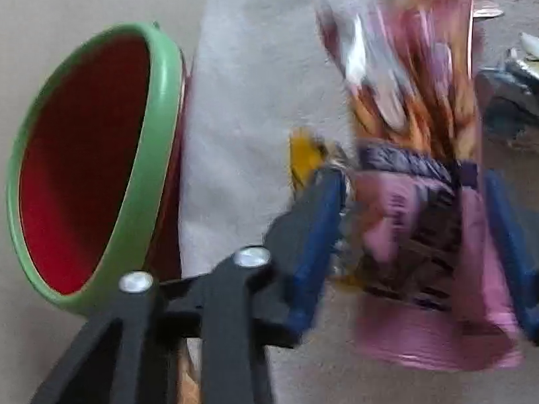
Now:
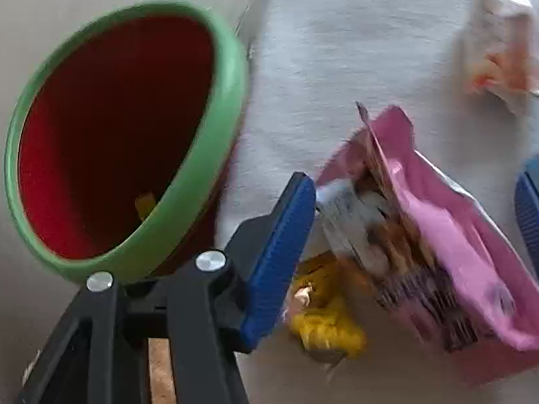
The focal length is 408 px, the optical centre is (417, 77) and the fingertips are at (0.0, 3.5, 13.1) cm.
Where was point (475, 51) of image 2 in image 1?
out of view
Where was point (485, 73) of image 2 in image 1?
[409, 9]
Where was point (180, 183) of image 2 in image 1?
[131, 195]
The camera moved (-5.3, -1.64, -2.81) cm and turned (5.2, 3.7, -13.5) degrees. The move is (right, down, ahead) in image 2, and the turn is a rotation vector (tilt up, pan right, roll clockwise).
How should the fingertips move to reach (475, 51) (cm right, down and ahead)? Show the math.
Same point in image 1: out of view, so can't triangulate
Depth by eye ≈ 26.2 cm
Right of the camera = (x − centre x) × depth ÷ focal length = (475 − 417) × 26.2 ÷ 408 = 3.7 cm
Down from the camera = (y − centre y) × depth ÷ focal length = (51 − 77) × 26.2 ÷ 408 = -1.7 cm
From the fingertips = (right, down, depth) − fingertips = (3.7, -1.7, 26.2) − (0.0, 3.5, 13.1) = (3.7, -5.2, 13.1) cm
Between the fingers? no
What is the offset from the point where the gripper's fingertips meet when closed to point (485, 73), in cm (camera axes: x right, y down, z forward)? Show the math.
Same point in image 1: (409, 9)
Lens distortion: small
Without the rotation = (409, 9) rotated by (-5.2, -3.7, 13.5) degrees = (395, 43)
Disparity in x = 395 − 485 = -90 px
Pixels from centre = 395 − 417 = -22 px
Depth = (focal length × move right − pixels from centre × move ahead) ÷ disparity = (408 × (-5.3) − (-22) × (-2.81)) ÷ (-90) = (-2162.4 − 61.82) ÷ (-90) = -2224.22 ÷ (-90) = 24.7 cm
Right of the camera = (x − centre x) × depth ÷ focal length = (485 − 417) × 24.7 ÷ 408 = 4.1 cm
Down from the camera = (y − centre y) × depth ÷ focal length = (73 − 77) × 24.7 ÷ 408 = -0.2 cm
From the fingertips = (right, down, depth) − fingertips = (4.1, -0.2, 24.7) − (0.0, 3.5, 13.1) = (4.1, -3.7, 11.6) cm
Between the fingers? no
